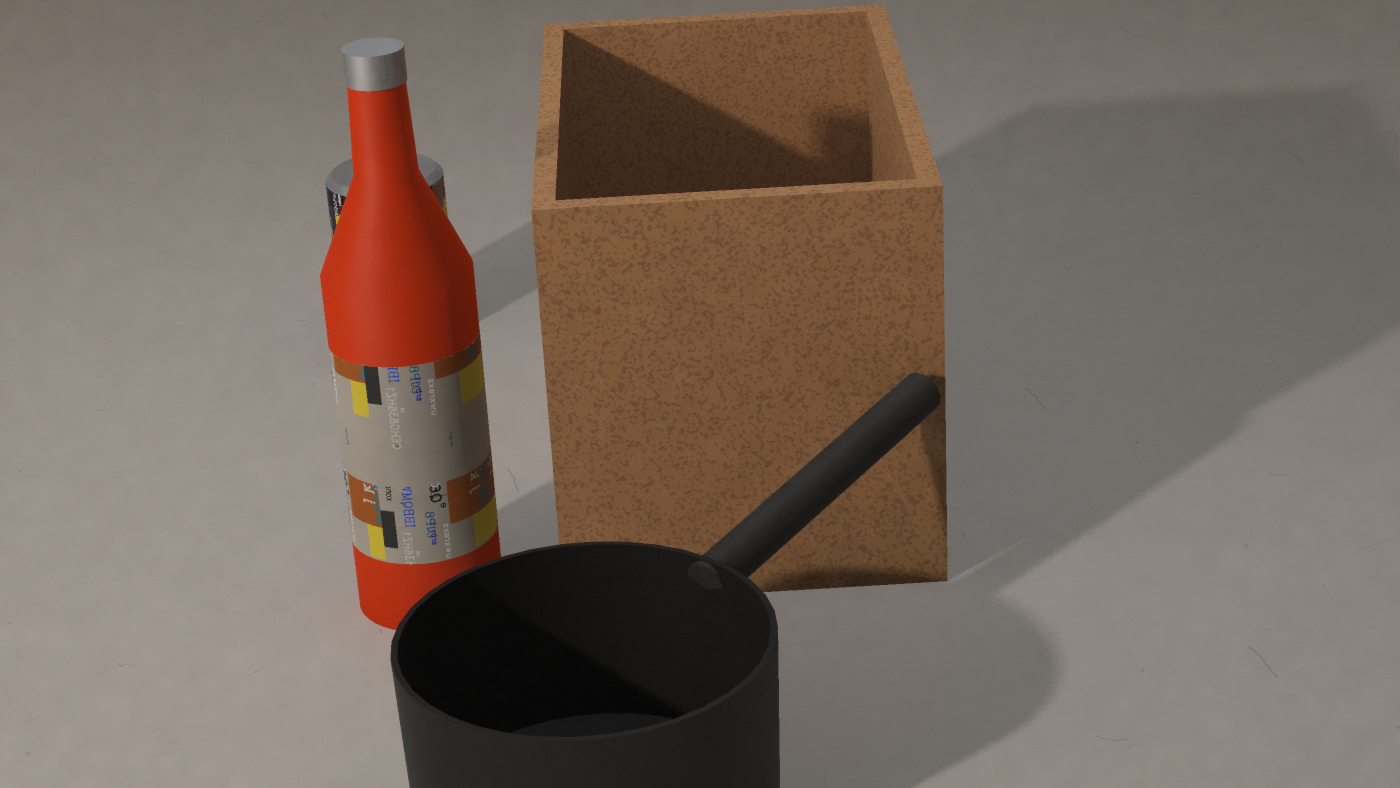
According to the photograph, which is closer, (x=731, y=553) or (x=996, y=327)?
(x=731, y=553)

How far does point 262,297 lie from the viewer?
1.762 metres

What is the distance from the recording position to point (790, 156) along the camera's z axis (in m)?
1.574

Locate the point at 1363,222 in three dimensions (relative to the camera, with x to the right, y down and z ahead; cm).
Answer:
(45.0, -11.6, 178.3)

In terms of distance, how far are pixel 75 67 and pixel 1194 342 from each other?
1.068m

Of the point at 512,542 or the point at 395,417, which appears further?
the point at 512,542

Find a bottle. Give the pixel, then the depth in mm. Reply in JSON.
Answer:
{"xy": [404, 358], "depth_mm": 1285}

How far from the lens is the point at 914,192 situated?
1.278 meters

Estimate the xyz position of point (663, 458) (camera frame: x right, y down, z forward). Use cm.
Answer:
(-1.9, 3.3, 133.5)

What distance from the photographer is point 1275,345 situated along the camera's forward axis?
1.612m

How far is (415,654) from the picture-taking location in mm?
1183

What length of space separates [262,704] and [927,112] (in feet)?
2.980

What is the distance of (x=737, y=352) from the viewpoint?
131.1cm

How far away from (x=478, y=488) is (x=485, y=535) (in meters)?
0.028

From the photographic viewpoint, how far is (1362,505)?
4.667ft

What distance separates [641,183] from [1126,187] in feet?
1.450

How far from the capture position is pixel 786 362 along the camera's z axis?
4.312ft

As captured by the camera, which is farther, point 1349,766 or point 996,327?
point 996,327
